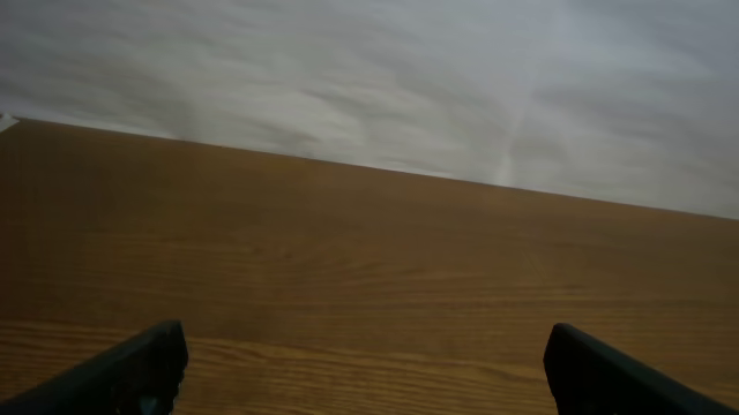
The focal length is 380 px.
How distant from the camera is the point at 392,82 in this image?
58.0 centimetres

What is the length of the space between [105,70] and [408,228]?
511 mm

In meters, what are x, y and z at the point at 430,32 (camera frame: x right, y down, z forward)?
(0.101, -0.257, 0.544)

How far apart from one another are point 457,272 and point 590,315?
0.146 metres

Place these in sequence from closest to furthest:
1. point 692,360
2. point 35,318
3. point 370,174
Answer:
point 35,318 < point 692,360 < point 370,174

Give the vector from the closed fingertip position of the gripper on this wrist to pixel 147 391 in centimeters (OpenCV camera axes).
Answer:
(-5.0, 0.7, -1.1)

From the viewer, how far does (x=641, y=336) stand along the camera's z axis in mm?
383

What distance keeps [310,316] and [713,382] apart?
0.378 m

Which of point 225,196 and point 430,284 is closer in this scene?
point 430,284

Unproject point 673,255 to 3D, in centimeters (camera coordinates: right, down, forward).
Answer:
(46.2, 6.9, 54.8)

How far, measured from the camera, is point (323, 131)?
0.622 metres

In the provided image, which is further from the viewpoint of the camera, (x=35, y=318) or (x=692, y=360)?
(x=692, y=360)

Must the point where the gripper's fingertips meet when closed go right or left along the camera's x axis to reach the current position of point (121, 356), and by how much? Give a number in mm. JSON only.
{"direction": "left", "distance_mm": 50}

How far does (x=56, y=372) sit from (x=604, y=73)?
745mm

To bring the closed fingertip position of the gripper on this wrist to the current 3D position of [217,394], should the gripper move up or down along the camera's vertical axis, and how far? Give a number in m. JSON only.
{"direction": "down", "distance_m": 0.099}

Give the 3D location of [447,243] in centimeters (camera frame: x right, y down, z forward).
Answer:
(11.1, 4.5, 48.0)

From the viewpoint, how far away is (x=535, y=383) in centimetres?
31.5

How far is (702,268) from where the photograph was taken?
526 mm

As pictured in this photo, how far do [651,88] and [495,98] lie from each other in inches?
9.60

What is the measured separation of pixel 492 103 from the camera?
1.958ft

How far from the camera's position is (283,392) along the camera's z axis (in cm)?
27.7

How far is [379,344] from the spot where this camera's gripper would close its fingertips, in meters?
0.247

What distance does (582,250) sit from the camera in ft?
1.698

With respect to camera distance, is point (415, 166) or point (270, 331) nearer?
point (270, 331)

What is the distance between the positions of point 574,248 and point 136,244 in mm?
549

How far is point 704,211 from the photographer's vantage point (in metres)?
0.700

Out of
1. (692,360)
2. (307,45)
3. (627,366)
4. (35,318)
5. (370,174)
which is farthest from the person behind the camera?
(370,174)
